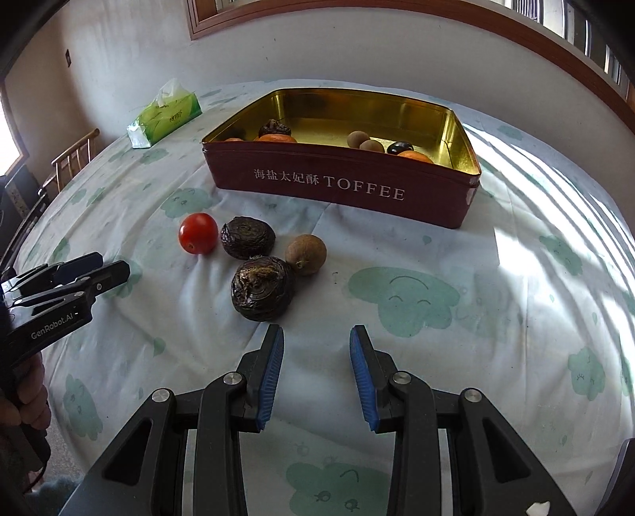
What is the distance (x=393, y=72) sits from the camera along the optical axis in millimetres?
452

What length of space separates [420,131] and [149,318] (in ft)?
1.161

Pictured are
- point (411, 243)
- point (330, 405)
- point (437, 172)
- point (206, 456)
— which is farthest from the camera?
point (411, 243)

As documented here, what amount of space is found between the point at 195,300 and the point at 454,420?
156 mm

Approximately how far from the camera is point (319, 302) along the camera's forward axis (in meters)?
0.143

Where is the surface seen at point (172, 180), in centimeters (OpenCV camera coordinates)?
(-17.0, -10.4, 23.8)

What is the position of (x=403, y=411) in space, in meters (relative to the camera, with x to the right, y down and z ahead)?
(0.027, 0.044, 0.063)

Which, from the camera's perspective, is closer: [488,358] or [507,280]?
[488,358]

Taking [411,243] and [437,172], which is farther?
[411,243]

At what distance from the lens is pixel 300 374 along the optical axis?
119 millimetres

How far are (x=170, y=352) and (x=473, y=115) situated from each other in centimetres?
57.1

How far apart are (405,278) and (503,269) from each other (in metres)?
0.086

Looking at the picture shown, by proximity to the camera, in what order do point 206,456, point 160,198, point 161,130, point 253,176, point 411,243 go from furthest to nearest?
point 161,130 → point 160,198 → point 253,176 → point 411,243 → point 206,456

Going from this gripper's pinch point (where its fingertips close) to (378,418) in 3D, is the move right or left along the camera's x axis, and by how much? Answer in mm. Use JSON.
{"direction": "right", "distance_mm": 18}

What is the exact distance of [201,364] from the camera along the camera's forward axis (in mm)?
122

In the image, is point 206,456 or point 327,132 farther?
point 327,132

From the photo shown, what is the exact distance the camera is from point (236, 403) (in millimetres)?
68

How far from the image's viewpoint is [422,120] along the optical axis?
9.78 inches

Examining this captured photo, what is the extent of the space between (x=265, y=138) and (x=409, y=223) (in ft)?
0.484

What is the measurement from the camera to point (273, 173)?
18.5cm

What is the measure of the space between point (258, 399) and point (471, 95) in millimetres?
705

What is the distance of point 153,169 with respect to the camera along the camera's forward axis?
268 mm

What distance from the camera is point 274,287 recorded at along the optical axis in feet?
0.407

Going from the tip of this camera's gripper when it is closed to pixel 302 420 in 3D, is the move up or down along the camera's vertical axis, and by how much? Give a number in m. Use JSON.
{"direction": "down", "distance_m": 0.039}

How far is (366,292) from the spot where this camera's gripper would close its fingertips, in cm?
4.0

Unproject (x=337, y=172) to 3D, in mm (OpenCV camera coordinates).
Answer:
(15, -70, 167)

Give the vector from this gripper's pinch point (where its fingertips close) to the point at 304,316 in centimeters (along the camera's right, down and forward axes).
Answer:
(-0.8, -1.0, 0.9)
